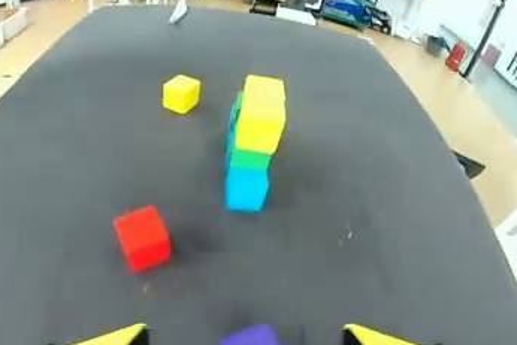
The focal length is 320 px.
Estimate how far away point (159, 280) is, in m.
0.215
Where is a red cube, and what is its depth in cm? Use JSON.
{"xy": [144, 236], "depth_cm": 20.2}
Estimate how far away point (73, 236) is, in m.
0.220
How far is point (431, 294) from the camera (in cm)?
24.9
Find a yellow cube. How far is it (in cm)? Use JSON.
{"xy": [183, 90], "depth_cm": 32.0}
